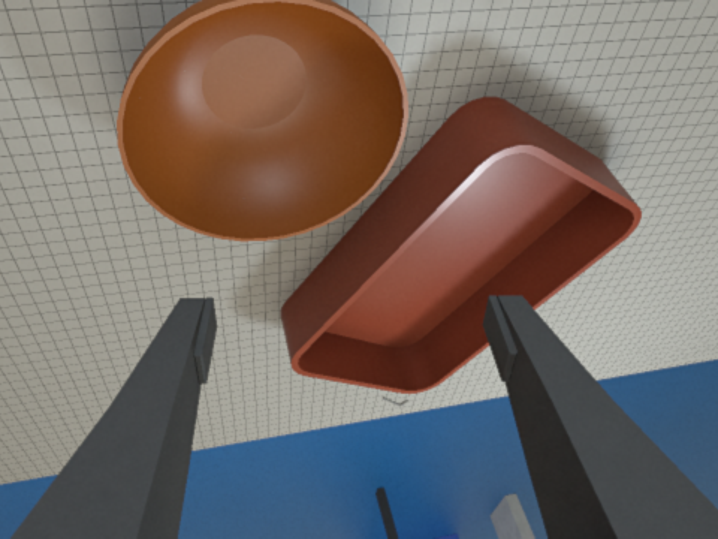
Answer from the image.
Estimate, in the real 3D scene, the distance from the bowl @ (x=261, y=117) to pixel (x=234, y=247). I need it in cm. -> About 14 cm.
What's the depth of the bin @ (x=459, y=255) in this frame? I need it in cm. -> About 61 cm.
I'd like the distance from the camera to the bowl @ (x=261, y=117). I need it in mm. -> About 426 mm.
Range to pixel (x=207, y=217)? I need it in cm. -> About 42 cm.
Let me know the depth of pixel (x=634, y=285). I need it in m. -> About 0.74 m.
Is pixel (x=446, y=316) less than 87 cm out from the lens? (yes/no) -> Yes.
